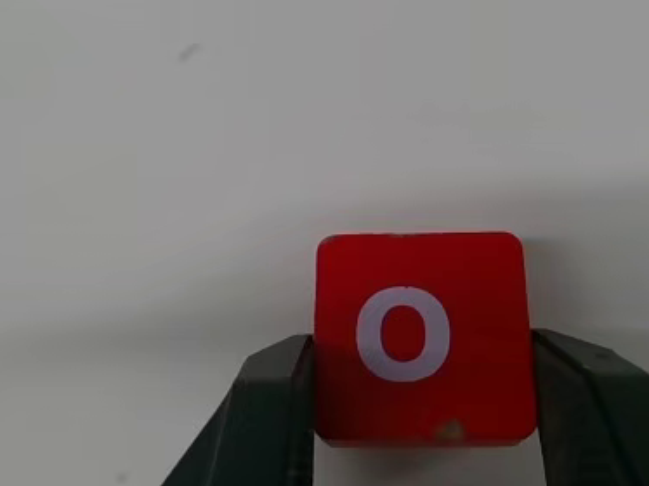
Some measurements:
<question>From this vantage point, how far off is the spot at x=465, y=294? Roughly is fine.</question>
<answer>It's roughly 10 cm from the lens.</answer>
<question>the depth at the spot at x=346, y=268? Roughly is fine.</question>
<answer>The camera is 10 cm from the spot at x=346, y=268.</answer>
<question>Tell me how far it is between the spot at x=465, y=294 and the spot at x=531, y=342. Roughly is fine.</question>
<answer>My estimate is 1 cm.</answer>
